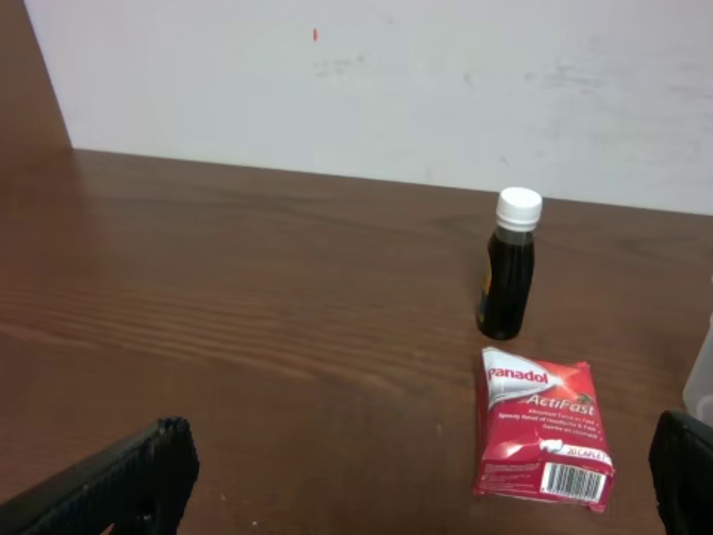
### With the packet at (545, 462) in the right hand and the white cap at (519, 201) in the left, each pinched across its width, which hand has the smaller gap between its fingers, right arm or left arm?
left arm

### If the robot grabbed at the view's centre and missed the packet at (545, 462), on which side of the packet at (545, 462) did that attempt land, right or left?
left

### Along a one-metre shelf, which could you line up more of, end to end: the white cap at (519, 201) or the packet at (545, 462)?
the white cap

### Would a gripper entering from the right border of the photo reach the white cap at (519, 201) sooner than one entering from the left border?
yes

